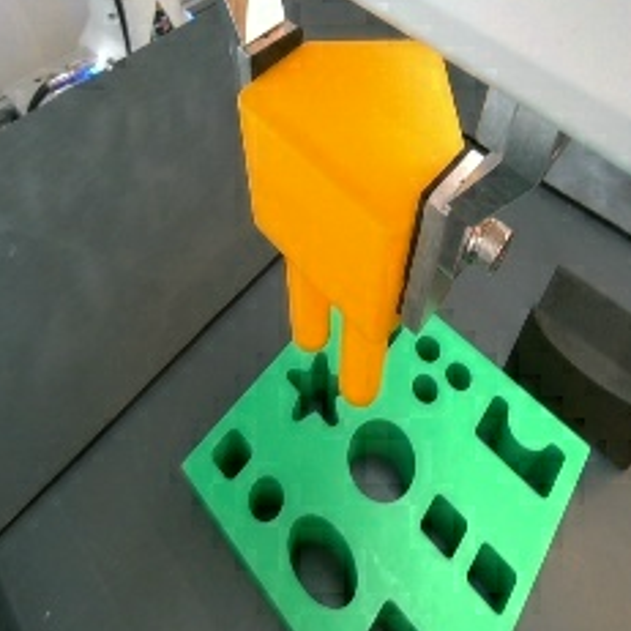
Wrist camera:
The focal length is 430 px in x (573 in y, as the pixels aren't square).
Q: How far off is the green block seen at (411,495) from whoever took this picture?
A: 0.320 m
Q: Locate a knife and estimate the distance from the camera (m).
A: Knife not found
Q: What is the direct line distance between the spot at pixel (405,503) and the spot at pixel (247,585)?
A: 0.135 m
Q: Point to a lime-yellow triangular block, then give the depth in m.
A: No lime-yellow triangular block visible
